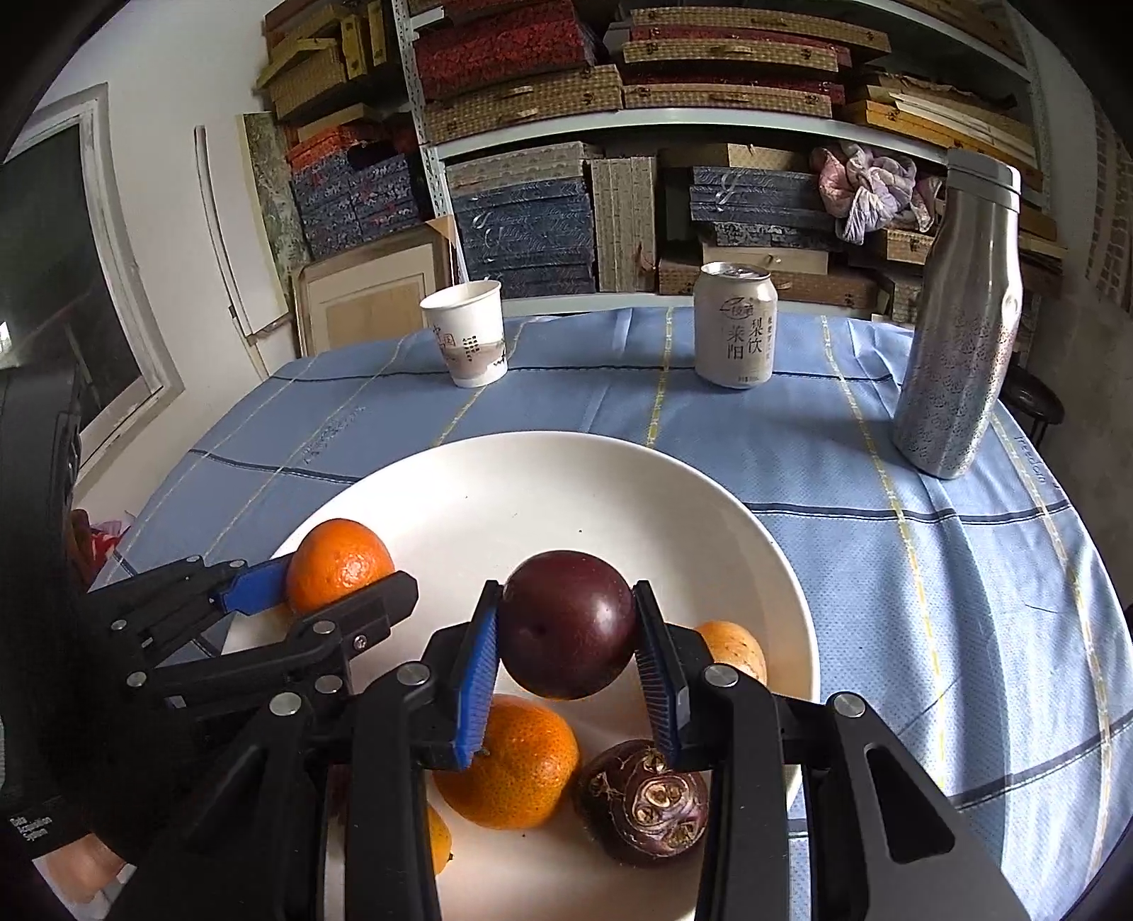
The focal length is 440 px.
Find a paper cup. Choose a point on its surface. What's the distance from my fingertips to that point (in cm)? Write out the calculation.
Where the fingertips would meet: pixel (573, 603), depth ≈ 12.9 cm
Paper cup: pixel (462, 314), depth ≈ 33.1 cm
Forward = object depth − fingertip depth = 33.1 − 12.9 = 20.2 cm
Right of the fingertips ≈ -8.9 cm
Down from the fingertips ≈ -17.4 cm
Straight-line distance = √(forward² + right² + down²) = √(20.2² + (-8.9)² + (-17.4)²) = 28.1 cm
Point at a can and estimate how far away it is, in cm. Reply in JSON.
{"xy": [733, 299], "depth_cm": 27.2}
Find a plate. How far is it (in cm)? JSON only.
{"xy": [458, 513], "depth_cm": 23.8}
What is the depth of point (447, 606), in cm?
20.0
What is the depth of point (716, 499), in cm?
19.1
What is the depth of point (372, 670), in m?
0.174
